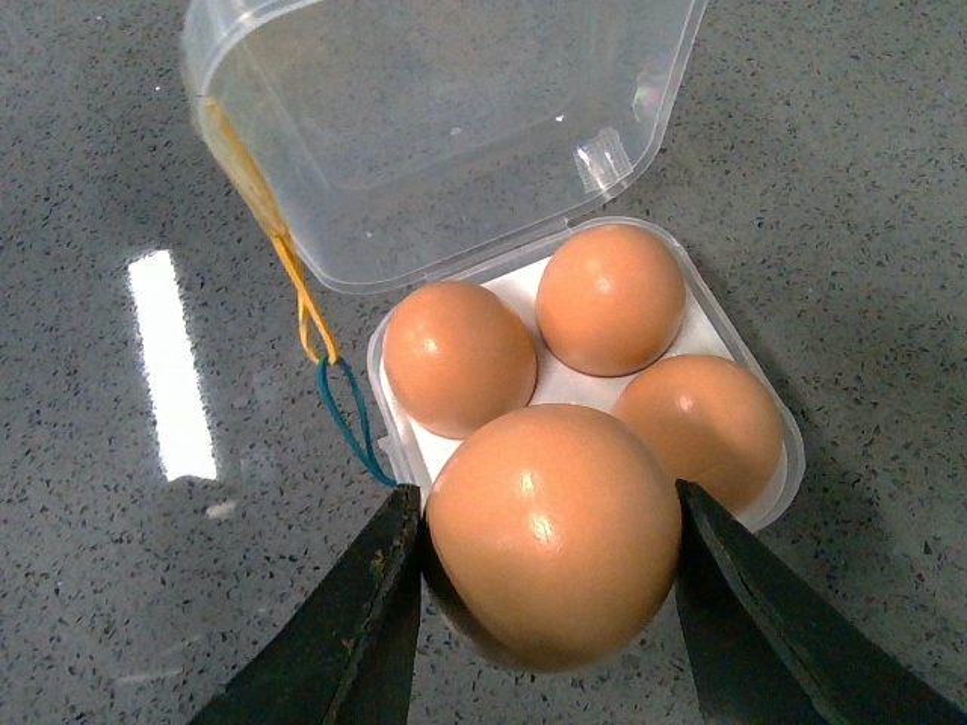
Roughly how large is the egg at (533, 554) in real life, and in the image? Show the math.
Real size ≈ 3.9 cm
Edges: (459, 629), (644, 445)
Size in the image = sqrt((644 - 459)^2 + (629 - 445)^2) = 261 px
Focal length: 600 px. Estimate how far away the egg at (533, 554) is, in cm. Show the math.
Distance from the camera = focal length * real size / size in the image = 600 * 3.9 / 261 = 9.0 cm
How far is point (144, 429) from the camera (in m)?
0.211
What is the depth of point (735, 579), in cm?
7.5
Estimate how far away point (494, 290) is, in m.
0.178
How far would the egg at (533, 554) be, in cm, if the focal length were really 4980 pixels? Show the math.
Distance from the camera = focal length * real size / size in the image = 4980 * 3.9 / 261 = 74.4 cm
